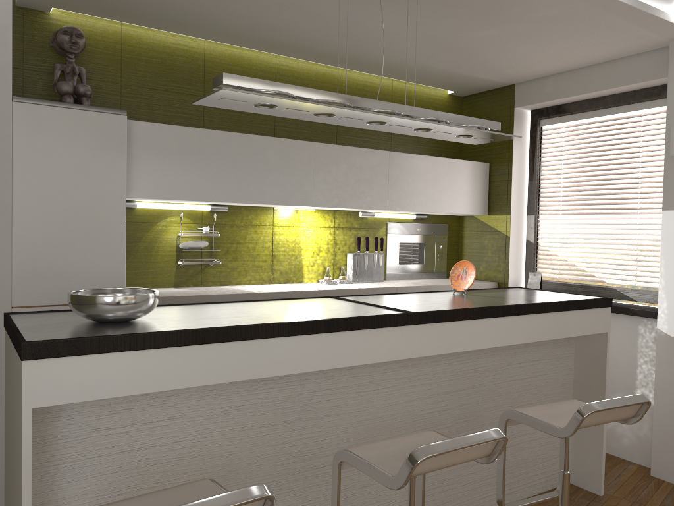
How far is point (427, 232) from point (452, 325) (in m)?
2.36

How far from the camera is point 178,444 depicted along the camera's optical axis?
2152mm

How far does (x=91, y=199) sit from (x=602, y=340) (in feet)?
9.51

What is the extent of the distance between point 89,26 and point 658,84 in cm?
359

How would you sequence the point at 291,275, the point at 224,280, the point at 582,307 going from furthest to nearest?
the point at 291,275 > the point at 224,280 > the point at 582,307

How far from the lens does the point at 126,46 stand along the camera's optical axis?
353 centimetres

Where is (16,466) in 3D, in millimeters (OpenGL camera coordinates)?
(-1010, -672, -1837)

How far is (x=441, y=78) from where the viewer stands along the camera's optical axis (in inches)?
177

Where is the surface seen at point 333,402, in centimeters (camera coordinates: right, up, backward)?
(-2, -64, -252)

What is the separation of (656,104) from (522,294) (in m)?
1.69

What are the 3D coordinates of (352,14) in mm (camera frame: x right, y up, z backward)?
(85, 1313, -3222)

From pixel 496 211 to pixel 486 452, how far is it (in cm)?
316

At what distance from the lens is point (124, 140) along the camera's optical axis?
122 inches

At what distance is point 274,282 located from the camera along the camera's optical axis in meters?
4.15

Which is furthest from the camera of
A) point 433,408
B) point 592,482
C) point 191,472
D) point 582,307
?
point 592,482

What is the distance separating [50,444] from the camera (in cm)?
191

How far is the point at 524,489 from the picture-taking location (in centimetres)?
326

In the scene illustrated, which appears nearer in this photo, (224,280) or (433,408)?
(433,408)

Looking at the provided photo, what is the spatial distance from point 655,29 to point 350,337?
103 inches

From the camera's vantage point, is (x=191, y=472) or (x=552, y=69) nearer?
(x=191, y=472)

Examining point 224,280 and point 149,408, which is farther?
point 224,280

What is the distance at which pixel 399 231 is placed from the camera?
15.6 feet

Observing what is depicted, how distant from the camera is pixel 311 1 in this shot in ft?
10.0
